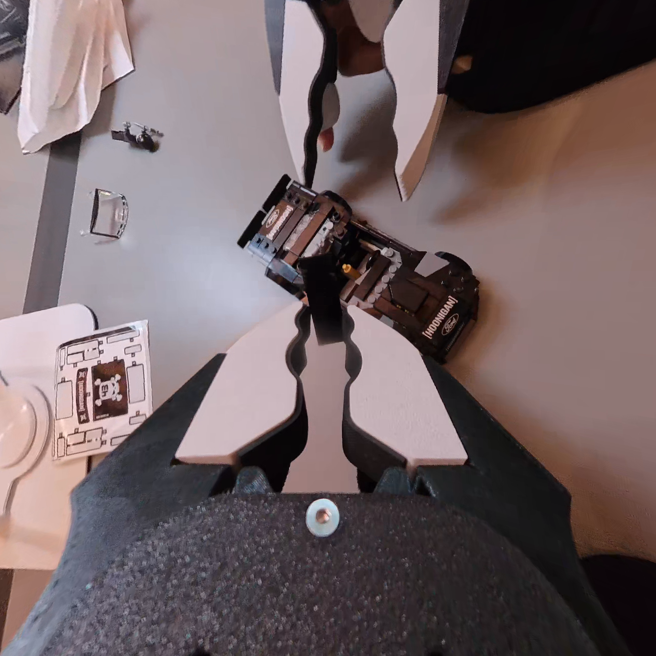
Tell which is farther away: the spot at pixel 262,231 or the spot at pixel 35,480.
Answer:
the spot at pixel 35,480
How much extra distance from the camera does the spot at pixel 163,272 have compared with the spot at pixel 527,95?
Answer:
around 2.5 inches
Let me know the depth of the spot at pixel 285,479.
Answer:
around 7.7 inches
